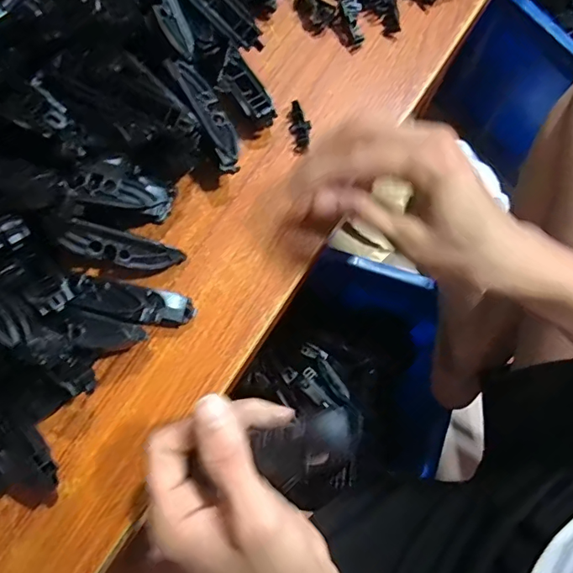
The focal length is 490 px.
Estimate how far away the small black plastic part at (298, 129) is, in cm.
31.9
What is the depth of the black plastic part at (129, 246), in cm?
27.9
